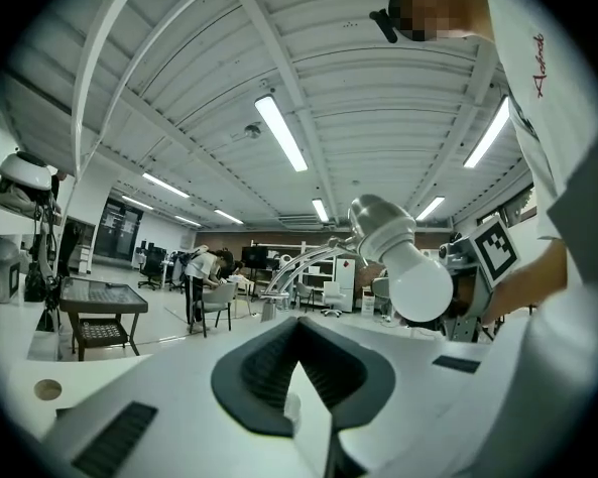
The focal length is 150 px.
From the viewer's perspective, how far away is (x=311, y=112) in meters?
1.550

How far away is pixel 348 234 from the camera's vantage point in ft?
15.625

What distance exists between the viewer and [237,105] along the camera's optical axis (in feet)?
4.769

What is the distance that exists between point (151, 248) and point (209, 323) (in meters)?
3.218

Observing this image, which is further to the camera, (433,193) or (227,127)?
(433,193)

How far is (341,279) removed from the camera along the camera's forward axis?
4196 mm

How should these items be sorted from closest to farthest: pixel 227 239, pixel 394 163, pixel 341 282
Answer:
pixel 394 163 < pixel 341 282 < pixel 227 239

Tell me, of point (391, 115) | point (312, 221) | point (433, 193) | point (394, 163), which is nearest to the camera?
point (391, 115)

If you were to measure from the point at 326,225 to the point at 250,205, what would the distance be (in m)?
2.472

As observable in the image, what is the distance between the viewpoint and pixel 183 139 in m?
1.797

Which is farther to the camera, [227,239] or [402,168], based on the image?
[227,239]

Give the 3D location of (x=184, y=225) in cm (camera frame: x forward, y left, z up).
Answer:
(470.9, 416.5, 49.7)

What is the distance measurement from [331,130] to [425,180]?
6.827 ft

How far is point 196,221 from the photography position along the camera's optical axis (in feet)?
15.574

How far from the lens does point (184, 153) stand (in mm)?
2232

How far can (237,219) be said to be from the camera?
4865 mm

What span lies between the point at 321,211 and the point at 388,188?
161.2cm

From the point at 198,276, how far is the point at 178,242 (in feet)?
13.013

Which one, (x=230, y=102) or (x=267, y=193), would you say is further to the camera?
(x=267, y=193)

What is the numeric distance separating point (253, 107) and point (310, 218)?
137.81 inches

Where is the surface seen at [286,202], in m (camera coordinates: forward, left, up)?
(4.177, 0.337, 1.034)

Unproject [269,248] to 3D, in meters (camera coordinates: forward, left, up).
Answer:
(5.199, 1.014, -0.333)

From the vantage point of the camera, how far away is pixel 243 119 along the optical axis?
5.504ft
